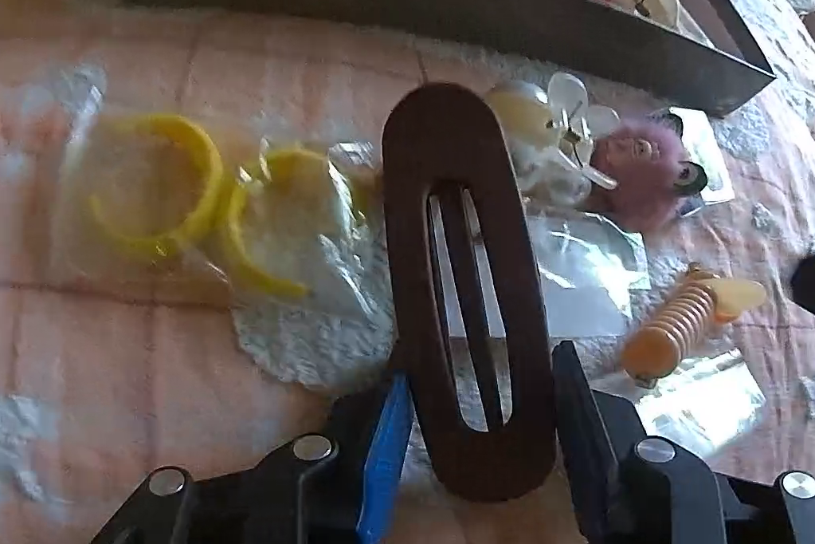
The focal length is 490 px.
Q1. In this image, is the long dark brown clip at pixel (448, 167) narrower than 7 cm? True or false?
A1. true

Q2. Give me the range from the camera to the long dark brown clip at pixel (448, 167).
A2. 11.3 cm

